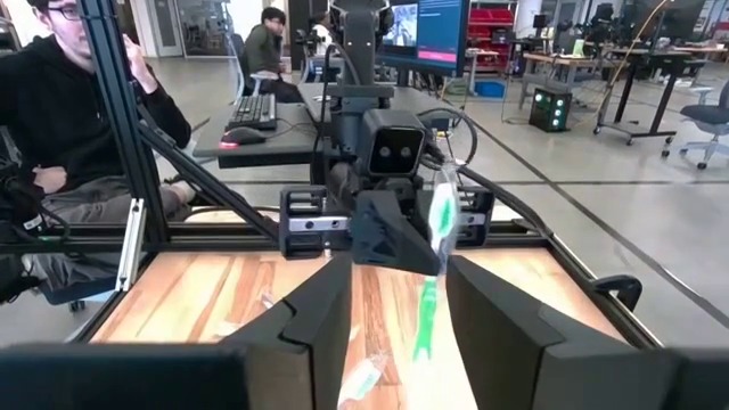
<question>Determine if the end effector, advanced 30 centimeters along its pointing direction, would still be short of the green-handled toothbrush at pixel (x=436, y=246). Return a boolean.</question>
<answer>False</answer>
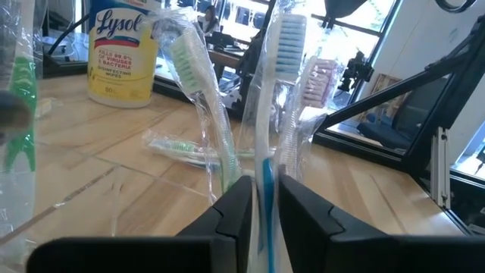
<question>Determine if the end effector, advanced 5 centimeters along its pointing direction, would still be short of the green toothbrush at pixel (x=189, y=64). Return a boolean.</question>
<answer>False</answer>
